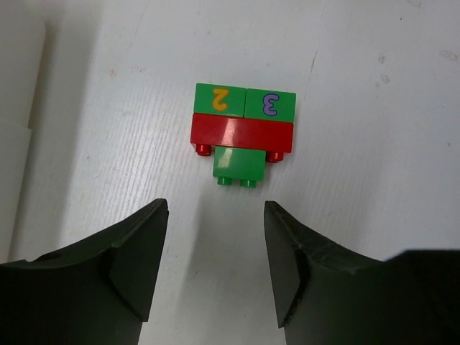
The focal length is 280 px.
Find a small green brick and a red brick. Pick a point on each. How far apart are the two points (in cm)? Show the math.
Small green brick: at (237, 164), depth: about 17.7 cm
Red brick: at (244, 132), depth: about 17.7 cm
Difference in the image plane: about 2.0 cm
Depth difference = 17.7 - 17.7 = 0.0 cm
Total distance = sqrt(difference in the image plane^2 + depth difference^2) = sqrt(2.0^2 + 0.0^2) = 2.0 cm
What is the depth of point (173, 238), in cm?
20.4
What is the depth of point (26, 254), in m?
0.20
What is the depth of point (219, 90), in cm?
17.8
